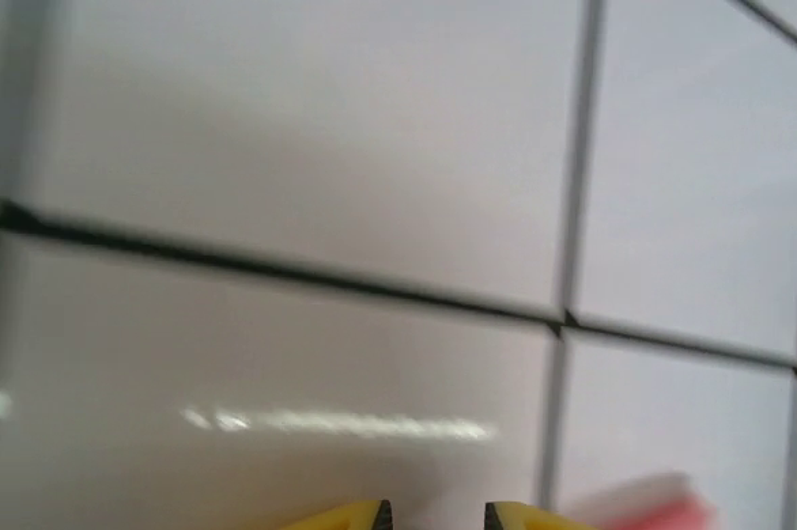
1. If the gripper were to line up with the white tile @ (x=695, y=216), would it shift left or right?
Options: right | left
right
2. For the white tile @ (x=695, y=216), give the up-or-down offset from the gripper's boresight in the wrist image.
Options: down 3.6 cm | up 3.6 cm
up 3.6 cm
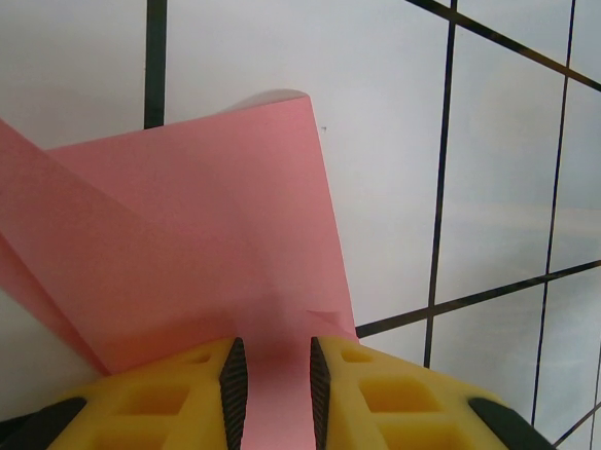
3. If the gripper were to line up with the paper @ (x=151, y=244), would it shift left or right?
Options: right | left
left
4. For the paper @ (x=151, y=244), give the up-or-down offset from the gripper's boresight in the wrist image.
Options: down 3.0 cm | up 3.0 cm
up 3.0 cm
